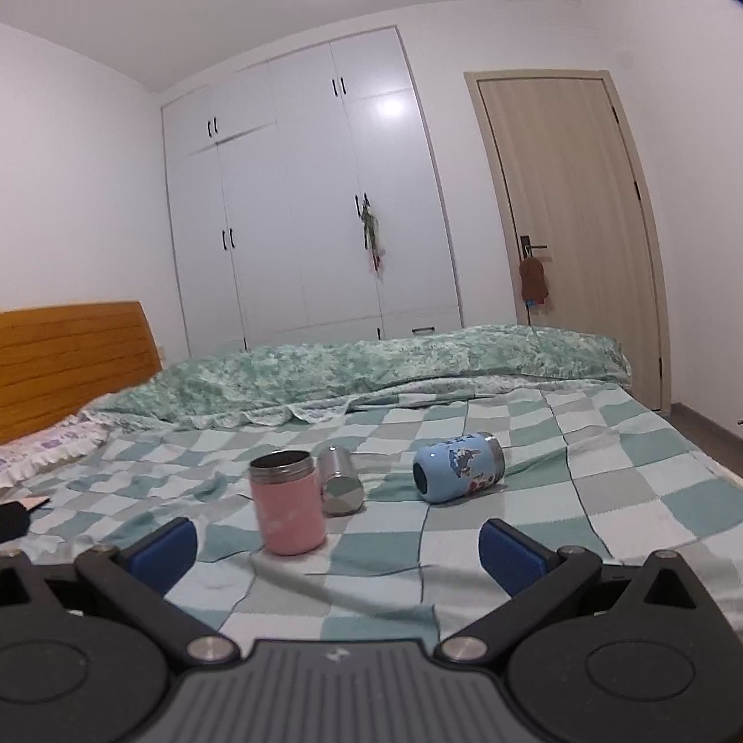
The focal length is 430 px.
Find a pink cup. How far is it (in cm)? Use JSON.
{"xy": [288, 502], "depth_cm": 47.7}
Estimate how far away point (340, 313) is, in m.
2.353
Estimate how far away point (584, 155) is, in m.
1.749
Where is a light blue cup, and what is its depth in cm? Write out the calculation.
Position in the image: (458, 468)
Endpoints: (413, 479), (504, 456)
Span in the image = √((504 - 413)² + (479 - 456)²) = 94 px
True span ≈ 13.0 cm
Distance from the camera = focal length × true span / span in the image = 430 × 13.0 / 94 = 59.5 cm
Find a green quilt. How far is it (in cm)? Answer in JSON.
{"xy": [397, 367], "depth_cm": 118.7}
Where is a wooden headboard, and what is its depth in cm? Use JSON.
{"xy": [7, 361], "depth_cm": 132.6}
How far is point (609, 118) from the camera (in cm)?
163.1
